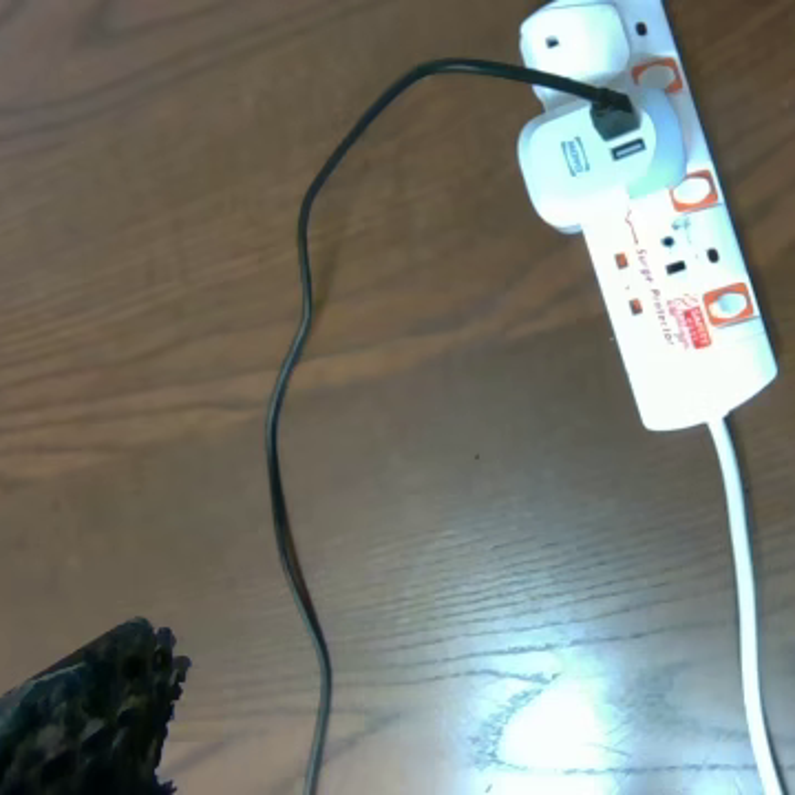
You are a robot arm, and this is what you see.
From the hand's current position, the white adapter located at [570, 162] is to the right.
From the hand's current position, the socket located at [668, 252] is to the right.
Ignoring sideways offset, the white adapter located at [570, 162] is ahead of the fingertips along the tool axis by 24.2 cm.
